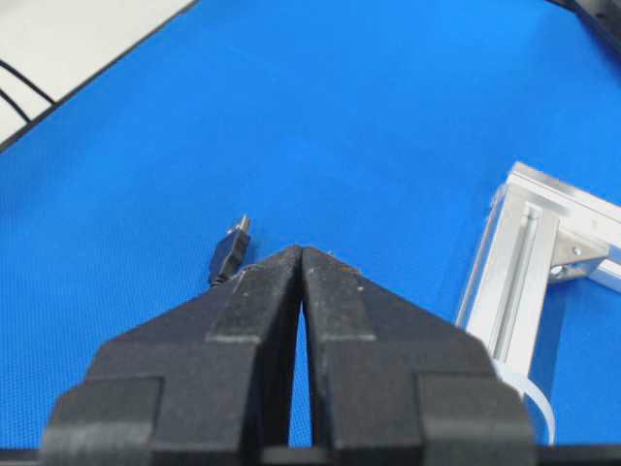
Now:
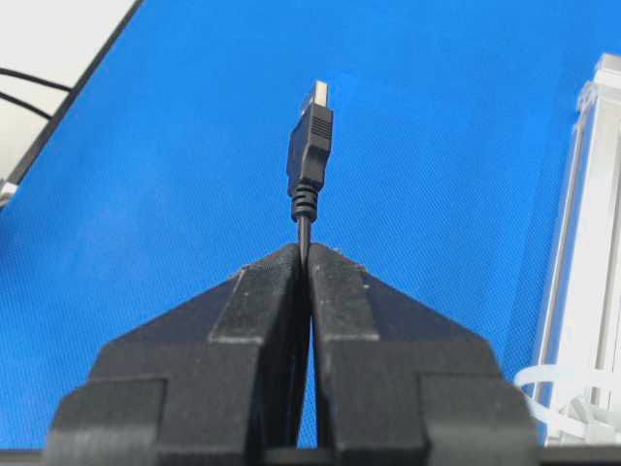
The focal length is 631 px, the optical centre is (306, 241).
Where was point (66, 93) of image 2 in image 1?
[49, 105]
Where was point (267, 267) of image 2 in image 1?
on the gripper
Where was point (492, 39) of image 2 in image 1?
[428, 140]
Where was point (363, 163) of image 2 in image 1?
[305, 211]
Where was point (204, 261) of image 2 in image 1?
[148, 261]
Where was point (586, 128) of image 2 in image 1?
[495, 215]
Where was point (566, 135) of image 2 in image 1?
[478, 224]
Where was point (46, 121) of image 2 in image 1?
[23, 123]
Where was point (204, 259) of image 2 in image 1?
[149, 259]
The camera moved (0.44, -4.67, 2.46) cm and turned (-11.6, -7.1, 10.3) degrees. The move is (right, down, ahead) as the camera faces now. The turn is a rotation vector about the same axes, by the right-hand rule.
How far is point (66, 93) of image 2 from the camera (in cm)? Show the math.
In image 1: (49, 105)
Lens distortion: small
Corrected for the turn = (49, 105) rotated by (11.6, 7.1, -10.3) degrees = (92, 17)
Parallax in y = 17 - 93 = -76 px
Pixels from centre = 17 - 241 = -224 px
Depth = (focal length * move down - pixels from centre * move ahead) / parallax = (631 * (-4.67) - (-224) * 2.46) / (-76) = (-2946.77 - (-551.04)) / (-76) = -2395.73 / (-76) = 31.5 cm
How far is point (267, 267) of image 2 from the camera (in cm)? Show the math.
In image 1: it moves with the camera, so can't triangulate
Estimated depth ~ 12.1 cm
